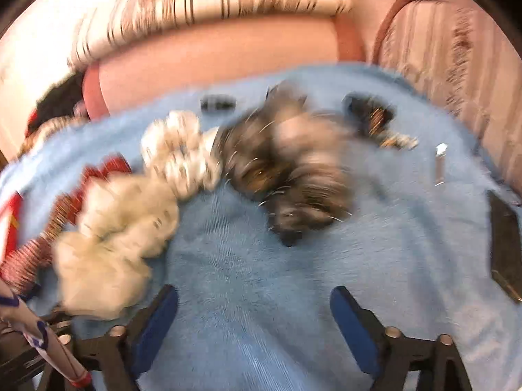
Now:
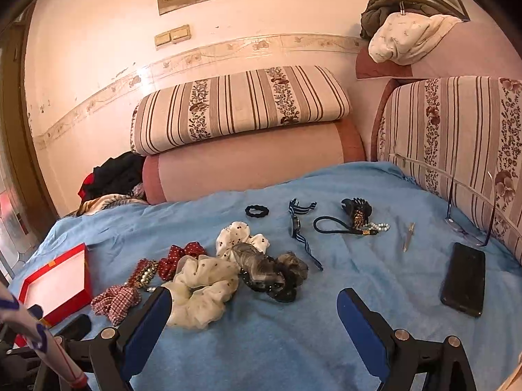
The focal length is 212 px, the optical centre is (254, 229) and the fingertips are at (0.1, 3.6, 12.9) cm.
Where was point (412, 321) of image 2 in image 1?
[459, 300]
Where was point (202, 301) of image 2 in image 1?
[107, 264]
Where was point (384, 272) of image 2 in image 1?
[431, 208]
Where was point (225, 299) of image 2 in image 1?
[149, 254]
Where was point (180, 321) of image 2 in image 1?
[80, 305]
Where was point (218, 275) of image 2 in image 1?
[141, 207]
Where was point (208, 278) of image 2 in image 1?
[121, 216]
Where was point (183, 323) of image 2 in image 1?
[83, 310]
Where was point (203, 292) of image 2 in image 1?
[111, 246]
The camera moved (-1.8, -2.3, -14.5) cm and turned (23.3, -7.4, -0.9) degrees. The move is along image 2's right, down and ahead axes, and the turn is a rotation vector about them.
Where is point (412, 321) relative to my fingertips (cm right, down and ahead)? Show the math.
In image 1: (459, 300)
Lens distortion: too large to triangulate
Depth by eye ≈ 18.3 cm
Right of the camera ≈ 18.9 cm
Down from the camera ≈ 11.0 cm
Offset = (right, down, depth) - fingertips = (18.9, 11.0, 18.3) - (0.1, 3.6, 12.9) = (18.8, 7.4, 5.4) cm
Between the fingers? no
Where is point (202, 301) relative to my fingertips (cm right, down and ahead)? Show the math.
In image 1: (107, 264)
Lens distortion: too large to triangulate
Depth by eye ≈ 25.7 cm
Right of the camera ≈ -6.8 cm
Down from the camera ≈ 9.3 cm
Offset = (right, down, depth) - fingertips = (-6.8, 9.3, 25.7) - (0.1, 3.6, 12.9) = (-6.9, 5.7, 12.8) cm
Between the fingers? no
